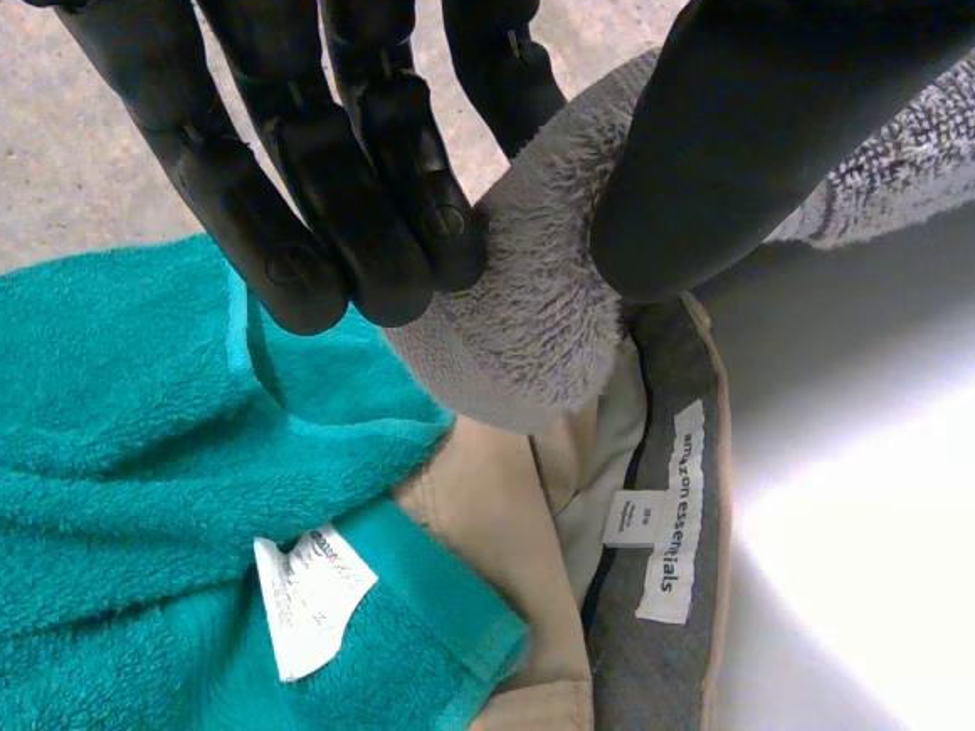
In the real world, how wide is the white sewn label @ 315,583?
Close to 0.033 metres.
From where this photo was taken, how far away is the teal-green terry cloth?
0.225 metres, roughly.
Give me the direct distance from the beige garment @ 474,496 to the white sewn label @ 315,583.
About 0.060 metres apart.
